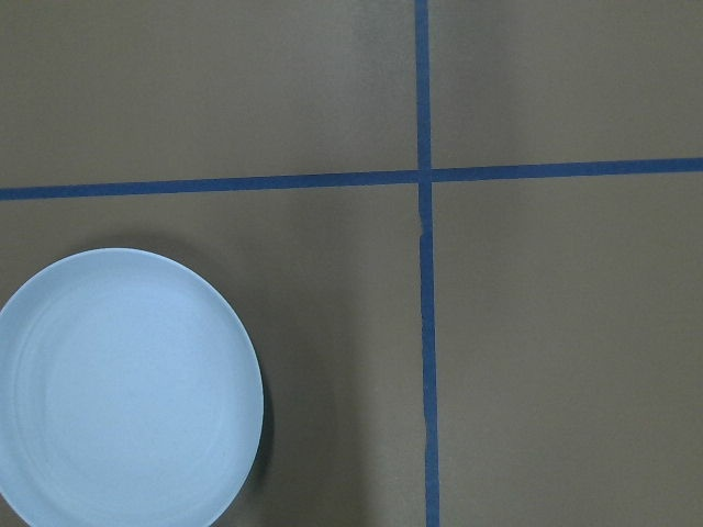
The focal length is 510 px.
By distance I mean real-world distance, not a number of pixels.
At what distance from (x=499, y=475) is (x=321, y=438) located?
0.134 meters

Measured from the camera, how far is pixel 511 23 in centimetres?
38.3

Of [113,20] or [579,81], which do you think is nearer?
[579,81]

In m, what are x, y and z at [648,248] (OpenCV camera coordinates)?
(0.214, -0.010, 0.367)

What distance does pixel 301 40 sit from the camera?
399mm

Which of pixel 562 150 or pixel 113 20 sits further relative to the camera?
pixel 113 20

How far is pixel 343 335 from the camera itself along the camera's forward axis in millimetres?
388

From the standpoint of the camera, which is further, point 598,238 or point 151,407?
point 151,407

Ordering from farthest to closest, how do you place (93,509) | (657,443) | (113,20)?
(113,20), (93,509), (657,443)

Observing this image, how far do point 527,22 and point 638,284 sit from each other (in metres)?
0.212

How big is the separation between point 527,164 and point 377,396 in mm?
208

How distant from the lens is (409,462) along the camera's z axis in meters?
0.379

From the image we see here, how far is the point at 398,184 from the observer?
387mm

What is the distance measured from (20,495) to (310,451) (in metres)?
0.223

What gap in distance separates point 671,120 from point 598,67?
0.065 meters

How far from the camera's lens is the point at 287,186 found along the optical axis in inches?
15.59

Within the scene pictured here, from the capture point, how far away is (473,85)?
384 millimetres

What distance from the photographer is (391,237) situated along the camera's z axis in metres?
0.386

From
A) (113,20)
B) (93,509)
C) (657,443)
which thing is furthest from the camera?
(113,20)

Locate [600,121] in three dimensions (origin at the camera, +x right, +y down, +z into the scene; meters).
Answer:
(0.182, -0.104, 0.374)

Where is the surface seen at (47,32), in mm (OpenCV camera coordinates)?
(-255, -192, 422)

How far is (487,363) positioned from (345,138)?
0.201m

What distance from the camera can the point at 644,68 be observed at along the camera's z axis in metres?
0.372
